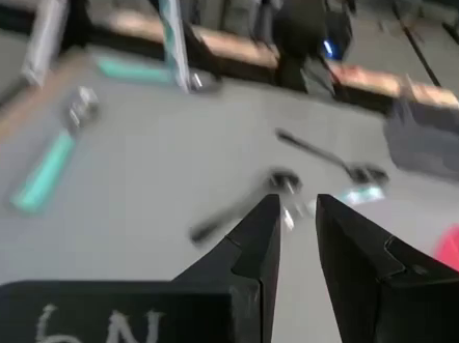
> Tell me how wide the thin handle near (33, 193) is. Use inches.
About 1.0 in
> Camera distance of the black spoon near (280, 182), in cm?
About 43.1 cm
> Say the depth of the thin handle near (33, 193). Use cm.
About 33.4 cm
